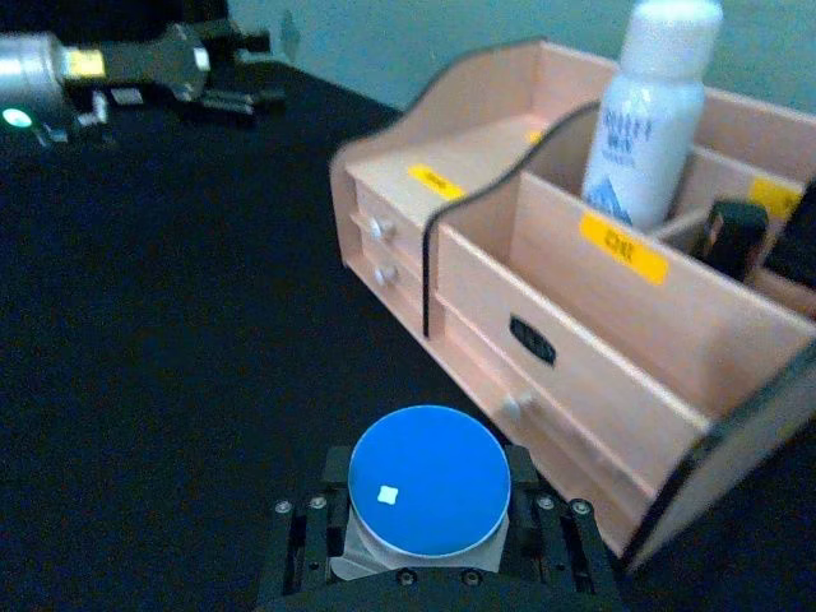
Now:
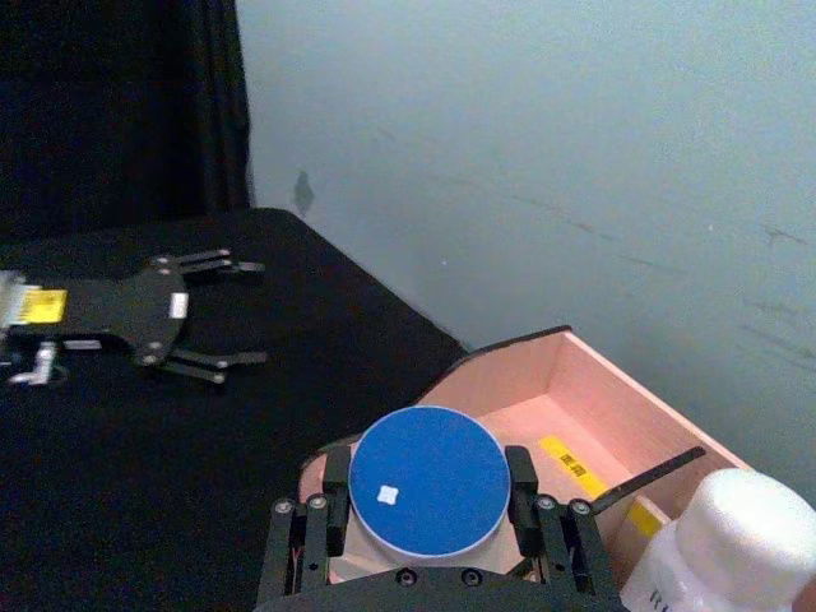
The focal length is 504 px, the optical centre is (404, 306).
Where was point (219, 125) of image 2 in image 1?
out of view
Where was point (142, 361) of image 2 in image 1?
[181, 97]
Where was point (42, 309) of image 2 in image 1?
[86, 64]
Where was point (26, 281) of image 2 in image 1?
[65, 43]
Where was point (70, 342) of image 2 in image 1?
[116, 92]
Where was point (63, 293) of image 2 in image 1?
[99, 53]
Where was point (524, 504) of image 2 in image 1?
on the gripper
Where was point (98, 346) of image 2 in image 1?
[139, 98]
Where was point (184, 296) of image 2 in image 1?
[204, 51]
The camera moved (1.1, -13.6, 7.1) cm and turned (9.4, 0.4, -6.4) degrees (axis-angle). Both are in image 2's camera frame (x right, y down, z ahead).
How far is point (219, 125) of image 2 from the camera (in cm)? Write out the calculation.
In image 1: out of view, so can't triangulate
Depth ≈ 86.2 cm
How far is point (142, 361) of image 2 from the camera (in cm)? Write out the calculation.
In image 1: (181, 97)
Lens distortion: small
With the camera's turn undone = (181, 97) rotated by (-9.4, -0.4, 6.4) degrees = (208, 166)
Disparity in y = 166 - 361 = -195 px
Pixels from centre = 166 - 306 = -140 px
Depth = (focal length · move down - pixels from centre · move ahead) / disparity = (504 · (-13.6) - (-140) · 7.1) / (-195) = (-6854.4 - (-994)) / (-195) = -5860.4 / (-195) = 30.1 cm
